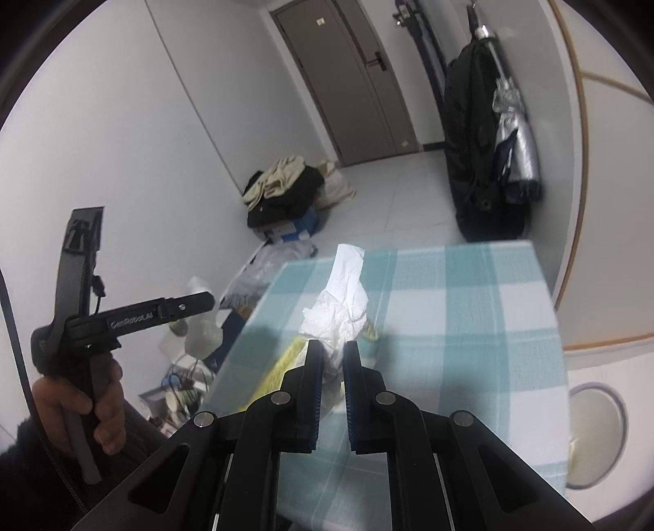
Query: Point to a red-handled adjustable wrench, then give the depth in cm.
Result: Not found
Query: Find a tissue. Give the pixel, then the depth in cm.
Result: (x=341, y=302), 13 centimeters
